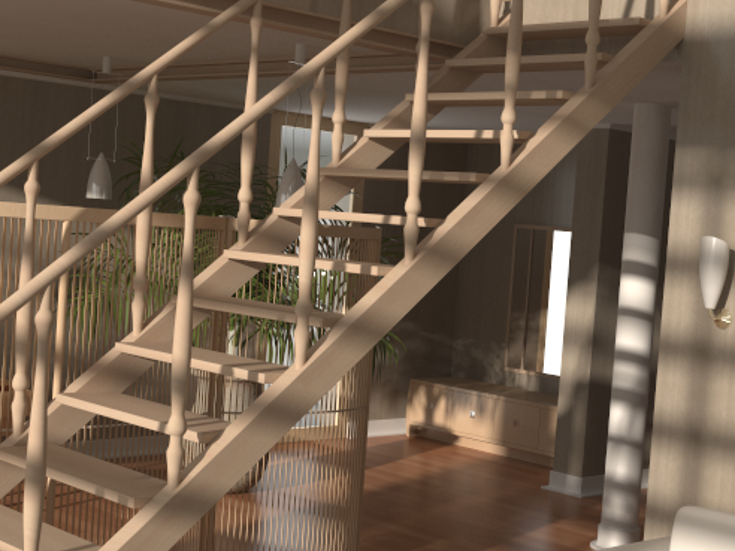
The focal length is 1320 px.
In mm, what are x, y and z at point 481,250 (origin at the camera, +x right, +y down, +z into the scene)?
(923, -205, 10661)

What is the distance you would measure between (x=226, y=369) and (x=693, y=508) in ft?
5.69

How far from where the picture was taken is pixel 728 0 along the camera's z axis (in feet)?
16.5

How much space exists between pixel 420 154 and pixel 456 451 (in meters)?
5.81

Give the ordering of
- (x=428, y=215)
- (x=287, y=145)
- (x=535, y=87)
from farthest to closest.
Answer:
1. (x=428, y=215)
2. (x=287, y=145)
3. (x=535, y=87)

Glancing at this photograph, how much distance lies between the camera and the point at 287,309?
14.7 feet

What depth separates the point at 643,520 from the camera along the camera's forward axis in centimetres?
780

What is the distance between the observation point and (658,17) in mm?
5159

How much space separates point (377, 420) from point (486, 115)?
294 centimetres

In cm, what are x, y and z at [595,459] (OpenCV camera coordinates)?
(148, 120, 851)

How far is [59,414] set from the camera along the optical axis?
4.60m

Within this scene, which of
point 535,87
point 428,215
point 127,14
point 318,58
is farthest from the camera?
point 428,215

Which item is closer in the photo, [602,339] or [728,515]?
[728,515]

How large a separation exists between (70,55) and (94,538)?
2.79 metres

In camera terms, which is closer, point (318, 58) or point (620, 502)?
point (318, 58)

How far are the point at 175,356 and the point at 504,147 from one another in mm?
1455

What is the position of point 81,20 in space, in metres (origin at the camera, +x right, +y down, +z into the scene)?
(-1.28, -1.16, 6.21)

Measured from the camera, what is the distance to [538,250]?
1018cm

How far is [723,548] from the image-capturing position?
14.6 feet

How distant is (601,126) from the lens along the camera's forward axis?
8.36 m

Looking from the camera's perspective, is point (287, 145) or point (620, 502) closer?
point (620, 502)

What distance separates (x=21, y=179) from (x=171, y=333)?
3.85 meters

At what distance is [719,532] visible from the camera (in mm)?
4483
